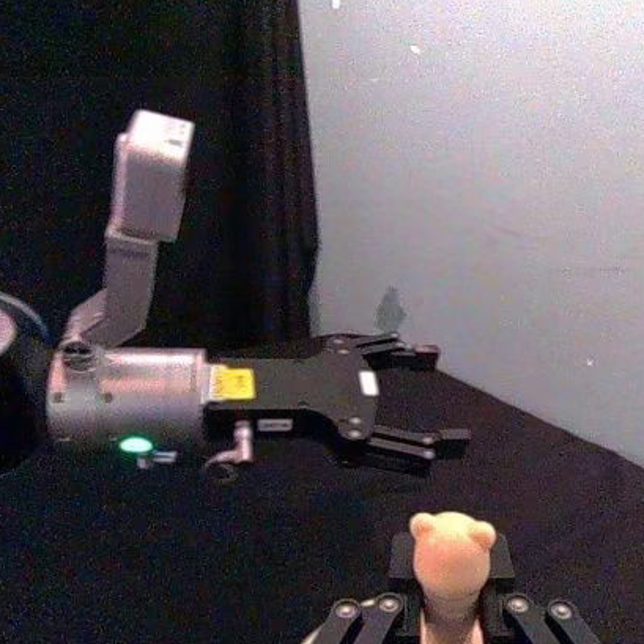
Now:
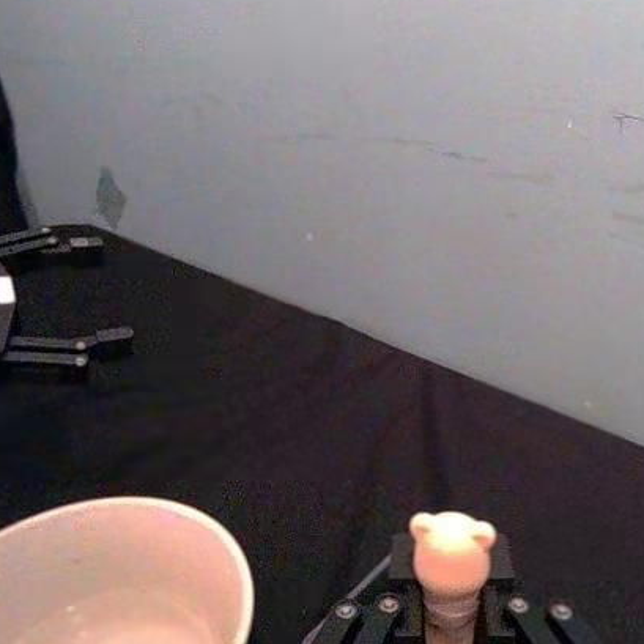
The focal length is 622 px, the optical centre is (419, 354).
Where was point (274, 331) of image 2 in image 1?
[548, 452]
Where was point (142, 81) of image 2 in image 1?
[441, 215]
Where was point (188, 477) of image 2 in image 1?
hidden
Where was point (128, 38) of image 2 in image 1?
[435, 181]
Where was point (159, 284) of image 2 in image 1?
[433, 394]
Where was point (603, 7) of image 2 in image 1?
out of view
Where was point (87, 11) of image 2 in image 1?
[403, 160]
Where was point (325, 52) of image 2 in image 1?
[633, 193]
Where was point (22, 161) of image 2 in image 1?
[318, 278]
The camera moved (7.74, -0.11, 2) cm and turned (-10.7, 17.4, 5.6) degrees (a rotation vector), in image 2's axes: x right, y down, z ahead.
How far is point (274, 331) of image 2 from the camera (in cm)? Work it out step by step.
Match in image 1: (548, 452)
Lens distortion: small
Corrected for the turn = (548, 452) rotated by (10.7, -17.4, -5.6) degrees = (360, 330)
Disparity in x = 360 − 274 = 86 px
Pixels from centre = 360 − 419 = -59 px
Depth = (focal length × move right − pixels from centre × move ahead) / disparity = (622 × 7.74 − (-59) × 2) / 86 = (4814.28 − (-118)) / 86 = 4932.28 / 86 = 57.4 cm
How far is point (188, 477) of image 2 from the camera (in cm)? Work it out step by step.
Match in image 1: hidden, so can't triangulate
Depth by eye ≈ 40.4 cm
